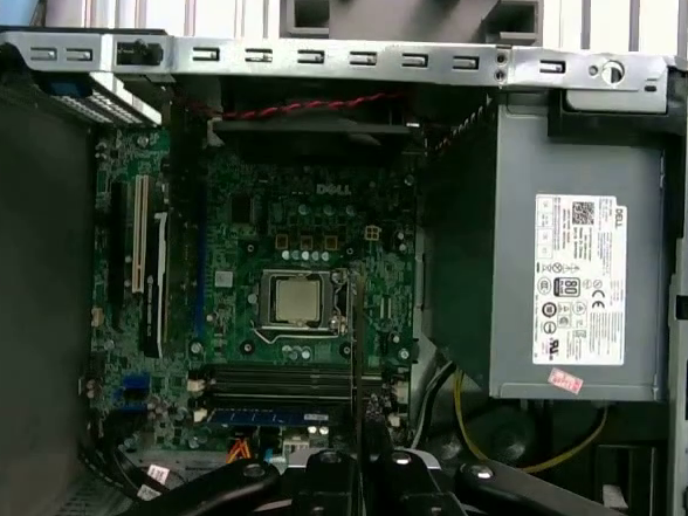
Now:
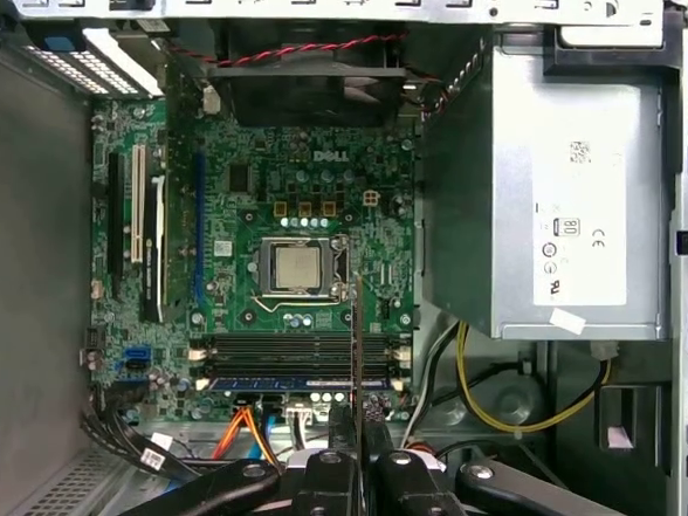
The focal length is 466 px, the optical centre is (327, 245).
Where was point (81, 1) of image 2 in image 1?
[88, 55]
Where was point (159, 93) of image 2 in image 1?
[163, 122]
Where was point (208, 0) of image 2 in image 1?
[216, 57]
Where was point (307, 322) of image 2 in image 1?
[305, 354]
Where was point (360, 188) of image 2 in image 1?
[362, 223]
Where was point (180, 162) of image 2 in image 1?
[183, 197]
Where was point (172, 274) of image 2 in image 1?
[173, 310]
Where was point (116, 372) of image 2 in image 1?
[114, 400]
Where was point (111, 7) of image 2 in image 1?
[119, 61]
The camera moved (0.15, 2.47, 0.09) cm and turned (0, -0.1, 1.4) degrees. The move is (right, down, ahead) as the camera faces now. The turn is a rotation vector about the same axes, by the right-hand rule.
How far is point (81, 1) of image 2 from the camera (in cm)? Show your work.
Match in image 1: (88, 55)
Lens distortion: small
With the camera's turn undone = (88, 55) rotated by (0, 0.1, -1.4) degrees = (84, 61)
Disparity in y = 61 - 1 = 60 px
Pixels from centre = 61 - 245 = -184 px
Depth = (focal length * move down - pixels from centre * move ahead) / disparity = (466 * 2.47 - (-184) * 0.09) / 60 = (1151.02 - (-16.56)) / 60 = 1167.58 / 60 = 19.5 cm
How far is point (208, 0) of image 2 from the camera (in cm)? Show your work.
Match in image 1: (216, 57)
Lens distortion: small
With the camera's turn undone = (216, 57) rotated by (0, 0.1, -1.4) degrees = (212, 60)
Disparity in y = 60 - 0 = 60 px
Pixels from centre = 60 - 245 = -185 px
Depth = (focal length * move down - pixels from centre * move ahead) / disparity = (466 * 2.47 - (-185) * 0.09) / 60 = (1151.02 - (-16.65)) / 60 = 1167.67 / 60 = 19.5 cm
